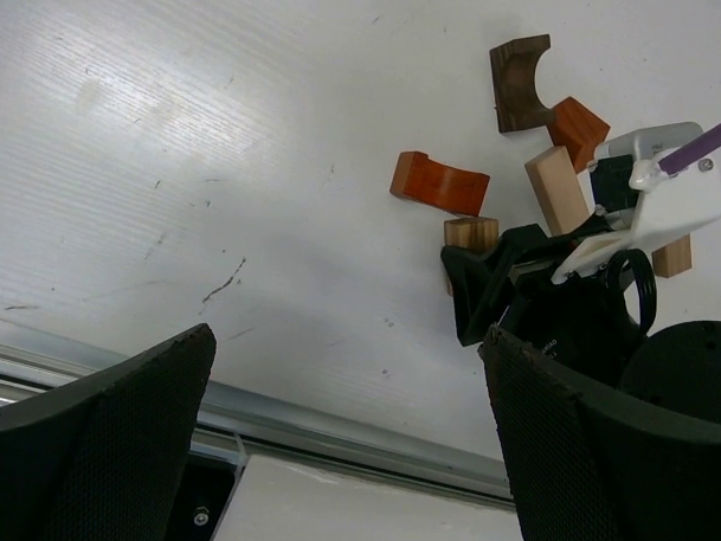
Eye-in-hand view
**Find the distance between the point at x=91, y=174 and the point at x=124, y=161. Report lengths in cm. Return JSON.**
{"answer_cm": 2.1}

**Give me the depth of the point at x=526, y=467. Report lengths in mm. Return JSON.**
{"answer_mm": 110}

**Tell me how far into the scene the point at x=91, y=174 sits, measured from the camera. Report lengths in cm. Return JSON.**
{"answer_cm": 28.0}

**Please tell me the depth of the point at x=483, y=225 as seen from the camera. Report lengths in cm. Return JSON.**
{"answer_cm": 33.0}

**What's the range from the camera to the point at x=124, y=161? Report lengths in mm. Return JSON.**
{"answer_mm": 283}

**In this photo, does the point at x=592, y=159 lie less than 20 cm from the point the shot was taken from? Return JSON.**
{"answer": false}

